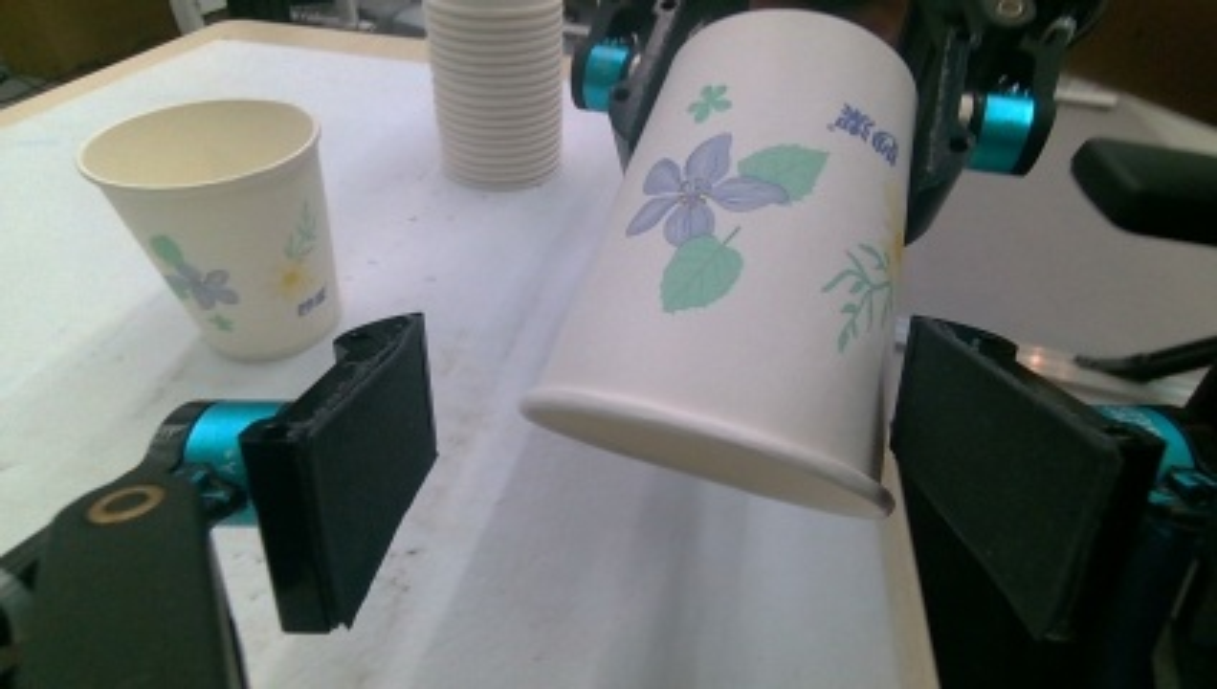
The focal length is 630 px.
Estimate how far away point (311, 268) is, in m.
0.235
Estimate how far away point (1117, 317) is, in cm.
119.4
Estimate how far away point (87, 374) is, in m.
0.236
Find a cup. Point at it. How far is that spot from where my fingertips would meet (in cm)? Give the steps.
Where the fingertips would meet: at (661, 385), depth ~ 11.4 cm
Cup: at (208, 185), depth ~ 18.8 cm
Ahead = object depth - fingertip depth = 18.8 - 11.4 = 7.4 cm
Right of the fingertips ~ -13.2 cm
Down from the fingertips ~ -5.6 cm
Distance = sqrt(ahead**2 + right**2 + down**2) = sqrt(7.4**2 + (-13.2)**2 + (-5.6)**2) = 16.1 cm
